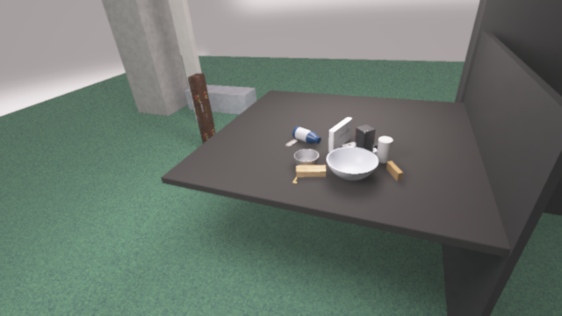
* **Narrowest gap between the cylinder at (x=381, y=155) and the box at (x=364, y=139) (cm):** 1.4
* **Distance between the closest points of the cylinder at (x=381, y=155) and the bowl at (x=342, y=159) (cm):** 4.9
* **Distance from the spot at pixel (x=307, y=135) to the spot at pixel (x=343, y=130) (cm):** 15.3
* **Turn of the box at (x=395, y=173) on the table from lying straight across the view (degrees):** 80
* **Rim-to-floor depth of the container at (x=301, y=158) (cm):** 3.4
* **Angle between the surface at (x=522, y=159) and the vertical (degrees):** 0
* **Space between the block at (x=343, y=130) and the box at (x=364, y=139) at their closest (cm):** 8.3
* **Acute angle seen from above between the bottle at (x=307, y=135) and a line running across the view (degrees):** 44
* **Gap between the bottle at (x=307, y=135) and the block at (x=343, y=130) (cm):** 5.9
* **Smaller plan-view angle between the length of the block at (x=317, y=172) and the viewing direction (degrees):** 84
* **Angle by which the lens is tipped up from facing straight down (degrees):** 59
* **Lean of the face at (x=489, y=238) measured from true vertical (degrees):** 90
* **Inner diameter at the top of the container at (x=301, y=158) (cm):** 9.1
